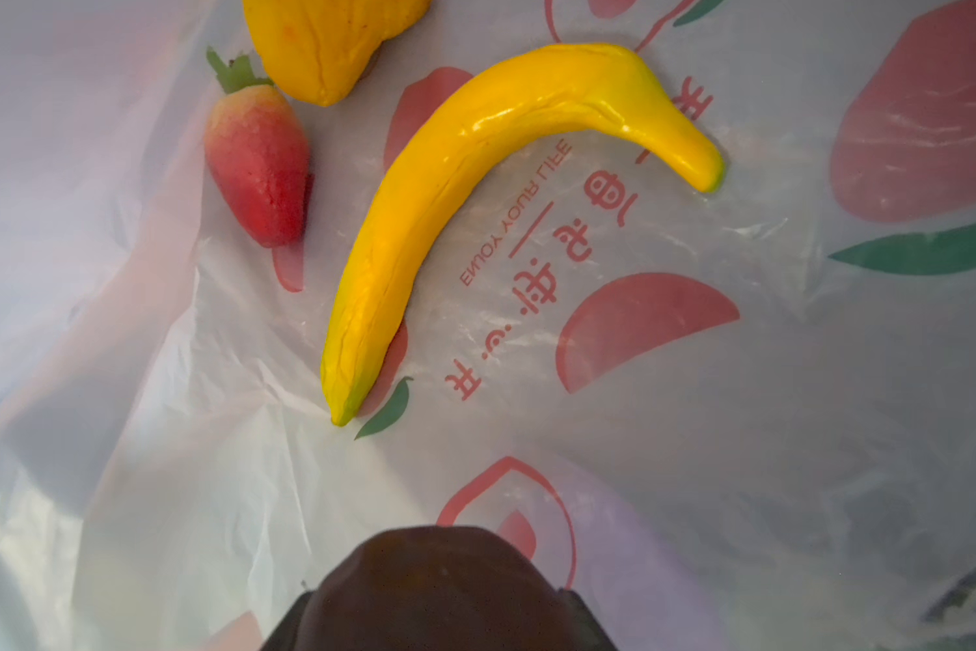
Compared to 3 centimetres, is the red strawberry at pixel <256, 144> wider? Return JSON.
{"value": true}
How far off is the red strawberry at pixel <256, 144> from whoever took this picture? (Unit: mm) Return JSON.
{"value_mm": 214}
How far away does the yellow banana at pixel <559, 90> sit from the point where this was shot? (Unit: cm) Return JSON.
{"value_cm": 15.5}
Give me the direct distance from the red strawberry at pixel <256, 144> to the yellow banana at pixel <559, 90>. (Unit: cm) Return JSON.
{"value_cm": 14.4}
